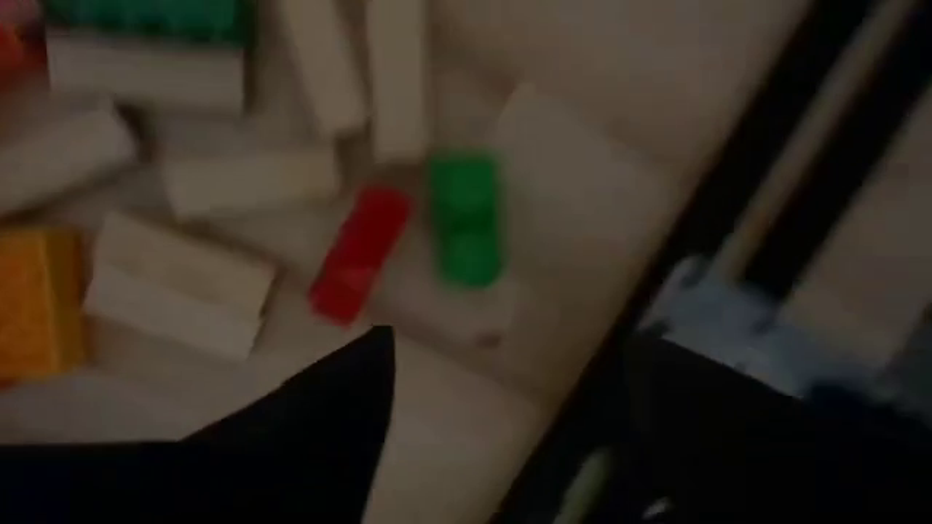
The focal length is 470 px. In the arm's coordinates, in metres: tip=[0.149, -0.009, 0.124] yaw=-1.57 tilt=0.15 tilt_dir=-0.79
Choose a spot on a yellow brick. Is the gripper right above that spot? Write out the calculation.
Yellow brick: at (44, 339)
Spot straight below the gripper: (466, 248)
Gap right in the picture ~ -0.178 m
Gap up in the picture ~ -0.036 m
Picture right, in the arm's axes = (cos(yaw), sin(yaw)) = (cos(-1.57), sin(-1.57)) = (0.001, -1.000)
Picture up, in the arm's axes = (-sin(yaw), cos(yaw)) = (1.000, 0.001)
Move = gap right * picture right + gap up * picture up = -0.178 * (0.001, -1.000) + (-0.036) * (1.000, 0.001) = (-0.036, 0.178) m
Target = tip + move = (0.149, -0.009) + (-0.036, 0.178) = (0.113, 0.169) m
Distance to move = sqrt((-0.036)**2 + 0.178**2) = 0.182 m
Lined up (within 0.02 m)? 0.182 >= 0.02, so no
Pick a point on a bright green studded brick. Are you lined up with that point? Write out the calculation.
Bright green studded brick: at (169, 26)
Spot straight below the gripper: (466, 248)
Gap right in the picture ~ -0.115 m
Gap up in the picture ~ 0.088 m
Picture right, in the arm's axes = (cos(yaw), sin(yaw)) = (cos(-1.57), sin(-1.57)) = (0.001, -1.000)
Picture up, in the arm's axes = (-sin(yaw), cos(yaw)) = (1.000, 0.001)
Move = gap right * picture right + gap up * picture up = -0.115 * (0.001, -1.000) + 0.088 * (1.000, 0.001) = (0.088, 0.115) m
Target = tip + move = (0.149, -0.009) + (0.088, 0.115) = (0.237, 0.106) m
Distance to move = sqrt(0.088**2 + 0.115**2) = 0.145 m
Lined up (within 0.02 m)? 0.145 >= 0.02, so no
